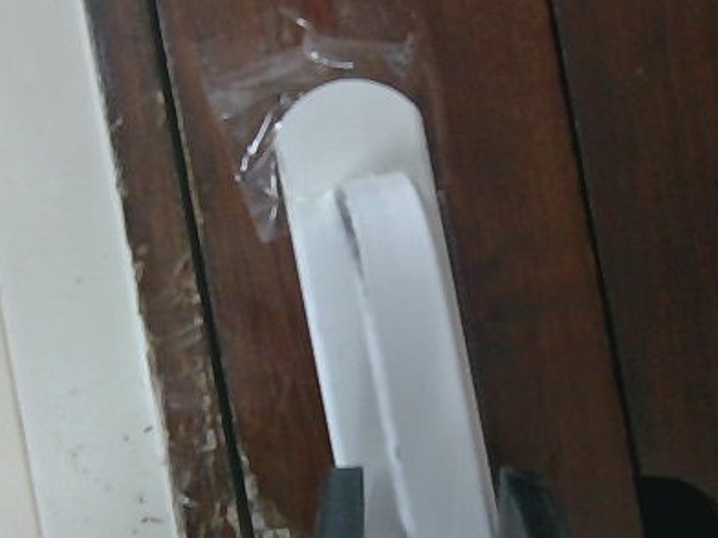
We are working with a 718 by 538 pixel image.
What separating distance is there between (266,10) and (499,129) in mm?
49

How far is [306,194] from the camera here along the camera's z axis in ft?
0.504

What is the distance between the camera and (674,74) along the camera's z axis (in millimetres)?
166

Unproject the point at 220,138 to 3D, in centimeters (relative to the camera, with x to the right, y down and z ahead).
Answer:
(-2.5, -2.4, 15.9)

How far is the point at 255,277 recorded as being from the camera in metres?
0.159

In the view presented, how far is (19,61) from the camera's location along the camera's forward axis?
163 mm

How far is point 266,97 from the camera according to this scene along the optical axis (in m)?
0.160

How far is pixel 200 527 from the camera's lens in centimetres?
15.6

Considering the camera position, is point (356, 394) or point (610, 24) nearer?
point (356, 394)

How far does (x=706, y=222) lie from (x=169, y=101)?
0.105 m

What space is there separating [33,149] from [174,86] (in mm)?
30

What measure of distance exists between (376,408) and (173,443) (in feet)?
0.131

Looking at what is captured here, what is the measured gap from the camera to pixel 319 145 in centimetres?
15.5

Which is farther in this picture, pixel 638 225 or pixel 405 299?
pixel 638 225

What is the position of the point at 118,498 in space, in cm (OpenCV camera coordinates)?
(-4.6, 4.3, 16.2)

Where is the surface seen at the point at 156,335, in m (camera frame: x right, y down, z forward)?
(-0.037, 0.012, 0.157)

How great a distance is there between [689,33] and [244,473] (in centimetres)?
12.0

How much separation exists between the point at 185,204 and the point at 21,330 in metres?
0.040

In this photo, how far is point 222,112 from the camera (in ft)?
0.523

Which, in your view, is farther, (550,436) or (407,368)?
(550,436)

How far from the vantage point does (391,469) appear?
0.441 feet
